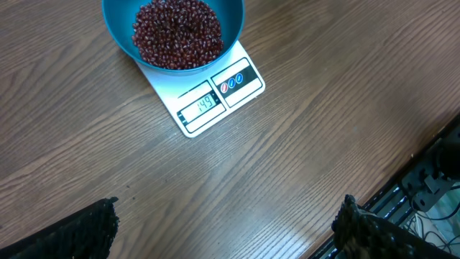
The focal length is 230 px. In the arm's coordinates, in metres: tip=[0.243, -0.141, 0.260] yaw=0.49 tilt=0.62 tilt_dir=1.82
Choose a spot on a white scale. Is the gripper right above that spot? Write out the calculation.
White scale: at (202, 96)
Where the gripper would land: (199, 176)
Gap right in the image ≈ 0.000 m
Gap up in the image ≈ 0.120 m
Image right, in the arm's axes = (cos(yaw), sin(yaw)) = (cos(0.49), sin(0.49)) = (0.882, 0.471)
Image up, in the arm's axes = (-sin(yaw), cos(yaw)) = (-0.471, 0.882)
Move = gap right × image right + gap up × image up = 0.000 × (0.882, 0.471) + 0.120 × (-0.471, 0.882) = (-0.057, 0.106) m
Goal = tip + move = (0.243, -0.141) + (-0.057, 0.106) = (0.186, -0.035) m
Distance to move = √((-0.057)² + 0.106²) = 0.120 m
Lined up (within 0.02 m)? 0.120 ≥ 0.02, so no
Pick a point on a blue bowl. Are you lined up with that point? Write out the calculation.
Blue bowl: at (120, 10)
Where the gripper would land: (199, 176)
Gap right in the image ≈ -0.111 m
Gap up in the image ≈ 0.213 m
Image right, in the arm's axes = (cos(yaw), sin(yaw)) = (cos(0.49), sin(0.49)) = (0.882, 0.471)
Image up, in the arm's axes = (-sin(yaw), cos(yaw)) = (-0.471, 0.882)
Move = gap right × image right + gap up × image up = -0.111 × (0.882, 0.471) + 0.213 × (-0.471, 0.882) = (-0.198, 0.136) m
Goal = tip + move = (0.243, -0.141) + (-0.198, 0.136) = (0.045, -0.005) m
Distance to move = √((-0.198)² + 0.136²) = 0.240 m
Lined up (within 0.02 m)? 0.240 ≥ 0.02, so no
